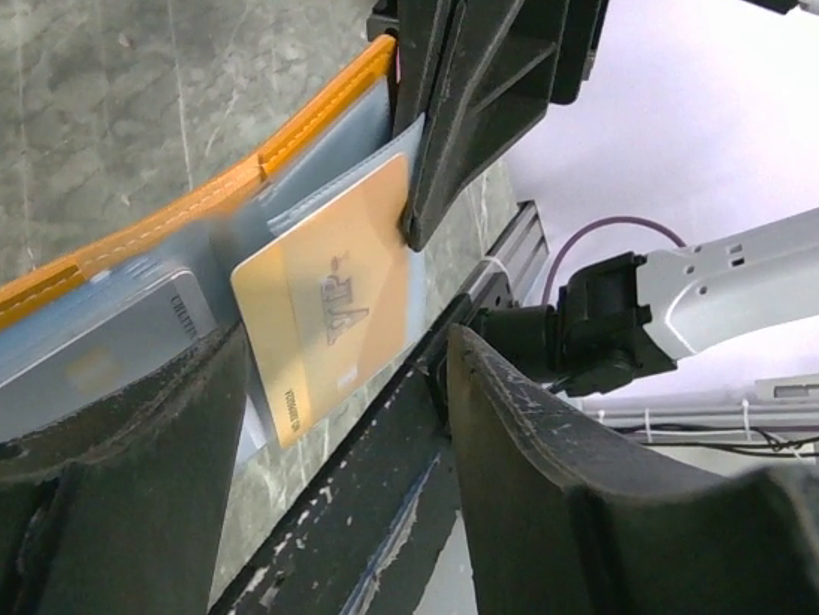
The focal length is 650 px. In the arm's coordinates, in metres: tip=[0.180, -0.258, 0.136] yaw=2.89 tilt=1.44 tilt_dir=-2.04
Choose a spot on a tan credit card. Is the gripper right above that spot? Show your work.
Tan credit card: at (325, 282)
Spot straight below the gripper: (280, 347)
Error right in the picture ≈ 0.002 m
Error up in the picture ≈ 0.016 m
Picture right, in the arm's axes = (cos(yaw), sin(yaw)) = (cos(2.89), sin(2.89)) = (-0.969, 0.249)
Picture up, in the arm's axes = (-sin(yaw), cos(yaw)) = (-0.249, -0.969)
Move = error right × picture right + error up × picture up = 0.002 × (-0.969, 0.249) + 0.016 × (-0.249, -0.969) = (-0.006, -0.015) m
Target = tip + move = (0.180, -0.258) + (-0.006, -0.015) = (0.174, -0.273) m
Distance to move = √((-0.006)² + (-0.015)²) = 0.016 m
Lined up (within 0.02 m)? 0.016 < 0.02, so yes
